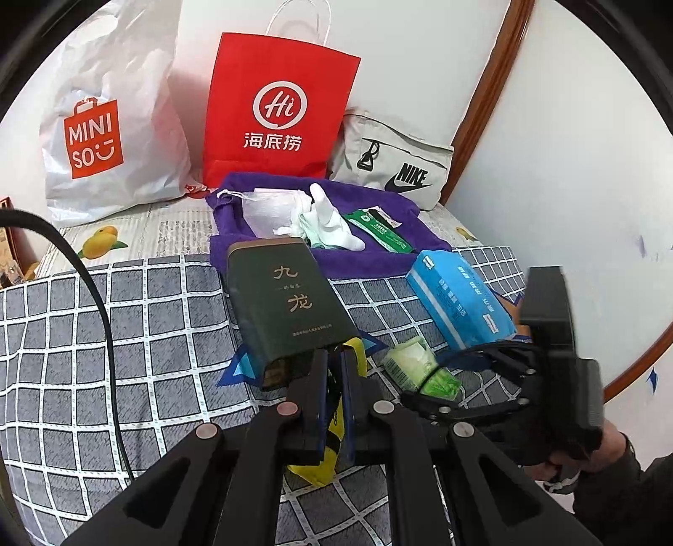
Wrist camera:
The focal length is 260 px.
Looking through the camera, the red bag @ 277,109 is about 32.4 centimeters away.
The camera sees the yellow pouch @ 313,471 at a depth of 13.8 centimeters.
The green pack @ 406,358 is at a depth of 23.2 centimeters.
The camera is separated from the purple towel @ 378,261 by 32.0 centimeters.
